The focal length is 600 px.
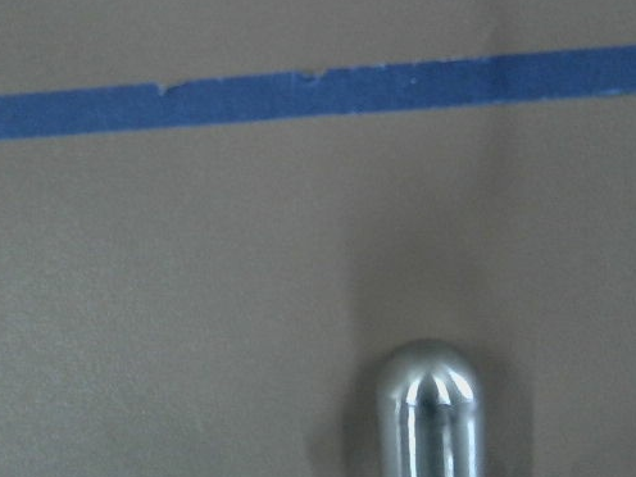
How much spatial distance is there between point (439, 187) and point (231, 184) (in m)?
0.047

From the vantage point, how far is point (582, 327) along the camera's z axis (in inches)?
5.45

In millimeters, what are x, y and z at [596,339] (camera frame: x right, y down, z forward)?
(67, 24, 139)

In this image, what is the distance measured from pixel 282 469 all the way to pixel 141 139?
0.306ft

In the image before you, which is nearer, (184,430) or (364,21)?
(364,21)

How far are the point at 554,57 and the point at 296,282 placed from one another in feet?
0.249

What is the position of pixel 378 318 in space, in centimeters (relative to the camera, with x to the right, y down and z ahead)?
(1.5, 1.9, 14.4)

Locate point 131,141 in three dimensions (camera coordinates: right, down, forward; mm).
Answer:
(-42, -22, 138)

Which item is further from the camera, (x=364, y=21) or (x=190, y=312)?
(x=190, y=312)

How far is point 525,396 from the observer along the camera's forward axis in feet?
0.477

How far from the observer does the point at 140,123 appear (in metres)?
0.136

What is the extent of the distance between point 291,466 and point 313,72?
0.102 m

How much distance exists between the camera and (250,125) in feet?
0.436

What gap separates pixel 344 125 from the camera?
0.428 feet

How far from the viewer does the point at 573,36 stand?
0.119m

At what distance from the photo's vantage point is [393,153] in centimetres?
13.1

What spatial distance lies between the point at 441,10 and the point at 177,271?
84 mm

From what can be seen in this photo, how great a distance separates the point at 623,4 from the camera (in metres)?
0.116

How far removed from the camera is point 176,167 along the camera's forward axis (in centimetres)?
13.8
